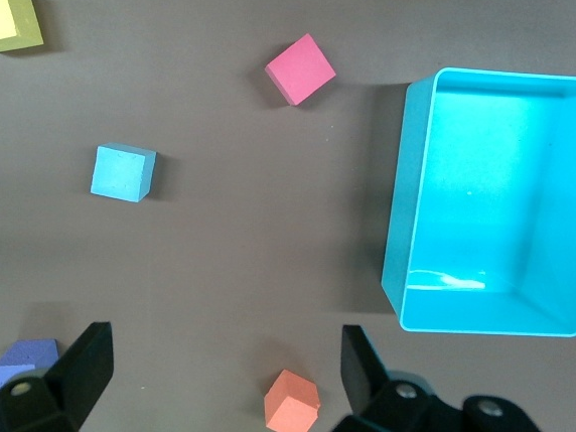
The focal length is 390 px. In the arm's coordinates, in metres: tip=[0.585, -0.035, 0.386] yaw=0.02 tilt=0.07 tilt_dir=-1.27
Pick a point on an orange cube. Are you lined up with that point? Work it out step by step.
Orange cube: pixel (292, 402)
Spot straight below the gripper: (240, 184)
Gap right in the image ≈ 0.067 m
Gap up in the image ≈ -0.297 m
Image right, in the arm's axes = (cos(yaw), sin(yaw)) = (cos(0.02), sin(0.02)) = (1.000, 0.020)
Image up, in the arm's axes = (-sin(yaw), cos(yaw)) = (-0.020, 1.000)
Move = gap right × image right + gap up × image up = 0.067 × (1.000, 0.020) + (-0.297) × (-0.020, 1.000) = (0.073, -0.296) m
Target = tip + move = (0.585, -0.035) + (0.073, -0.296) = (0.658, -0.331) m
Length of the move = √(0.073² + (-0.296)²) = 0.305 m
Lined up (within 0.02 m)? 0.305 ≥ 0.02, so no
